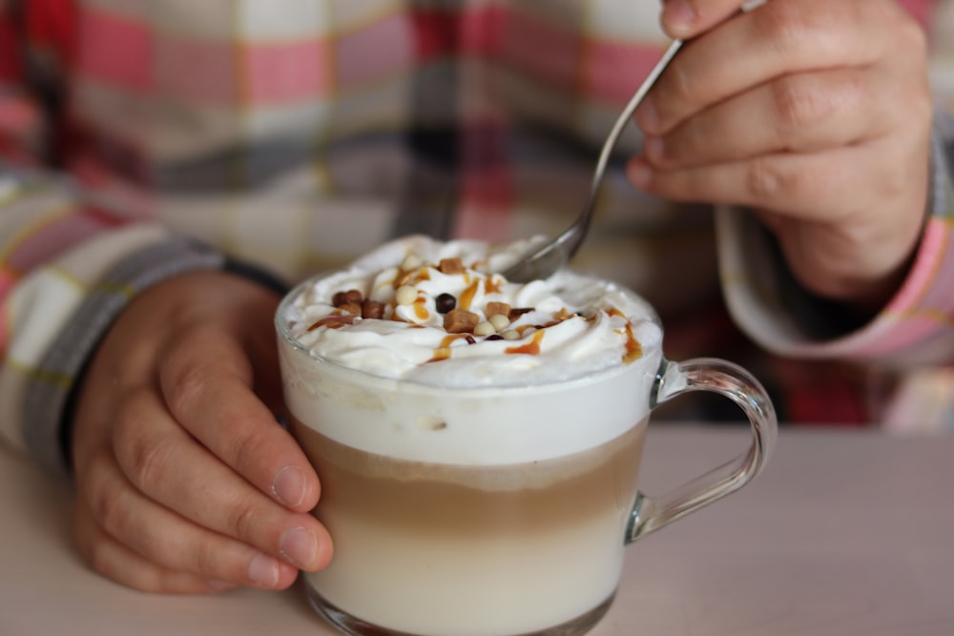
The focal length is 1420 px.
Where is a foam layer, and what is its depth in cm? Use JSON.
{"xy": [466, 372], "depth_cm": 29.0}
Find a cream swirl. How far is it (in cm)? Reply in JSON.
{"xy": [467, 318], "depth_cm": 31.6}
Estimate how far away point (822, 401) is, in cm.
52.1
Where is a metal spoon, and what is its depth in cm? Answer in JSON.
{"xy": [579, 227], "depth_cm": 37.1}
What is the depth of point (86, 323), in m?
0.399
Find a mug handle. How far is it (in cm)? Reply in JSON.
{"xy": [729, 470], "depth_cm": 33.4}
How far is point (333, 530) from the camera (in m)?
0.317
